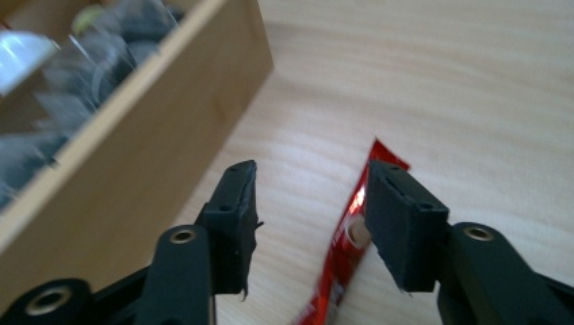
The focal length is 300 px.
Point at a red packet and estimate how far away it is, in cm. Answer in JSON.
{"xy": [349, 243], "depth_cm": 14.7}
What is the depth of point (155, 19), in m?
0.180
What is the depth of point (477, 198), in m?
0.155
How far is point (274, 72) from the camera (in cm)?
23.4
